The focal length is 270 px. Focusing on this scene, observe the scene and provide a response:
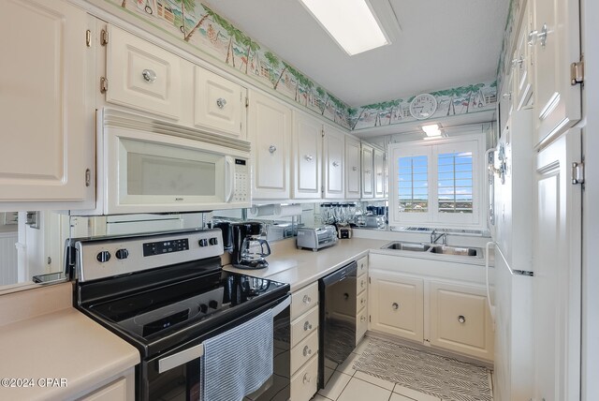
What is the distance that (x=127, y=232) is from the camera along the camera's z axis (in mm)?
1374

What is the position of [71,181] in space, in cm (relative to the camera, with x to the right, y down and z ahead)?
(-83, -7, 100)

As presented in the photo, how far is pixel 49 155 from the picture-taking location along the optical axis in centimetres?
95

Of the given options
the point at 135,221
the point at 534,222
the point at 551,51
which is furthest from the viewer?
the point at 135,221

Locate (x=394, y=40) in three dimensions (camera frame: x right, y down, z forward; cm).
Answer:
(65, -109, 188)

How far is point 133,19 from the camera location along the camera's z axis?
48.1 inches

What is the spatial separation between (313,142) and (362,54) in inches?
30.3

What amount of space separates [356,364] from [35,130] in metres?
2.39

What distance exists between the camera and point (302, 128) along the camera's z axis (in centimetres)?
226

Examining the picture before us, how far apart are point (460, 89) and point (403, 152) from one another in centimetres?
78

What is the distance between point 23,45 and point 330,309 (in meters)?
1.93

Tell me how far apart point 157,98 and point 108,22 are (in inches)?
12.6

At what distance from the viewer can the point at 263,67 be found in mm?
2010

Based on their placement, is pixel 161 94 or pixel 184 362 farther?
pixel 161 94

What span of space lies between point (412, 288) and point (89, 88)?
8.08ft

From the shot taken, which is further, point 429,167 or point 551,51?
point 429,167

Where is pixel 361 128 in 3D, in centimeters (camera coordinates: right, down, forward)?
(73, -83, 319)

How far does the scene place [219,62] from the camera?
1665 mm

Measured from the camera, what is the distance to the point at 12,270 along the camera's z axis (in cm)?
110

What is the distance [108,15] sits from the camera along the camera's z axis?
1.11m

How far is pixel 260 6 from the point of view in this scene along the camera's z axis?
62.9 inches

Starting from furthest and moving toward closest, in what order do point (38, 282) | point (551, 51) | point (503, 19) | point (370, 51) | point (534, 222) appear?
1. point (370, 51)
2. point (503, 19)
3. point (38, 282)
4. point (534, 222)
5. point (551, 51)
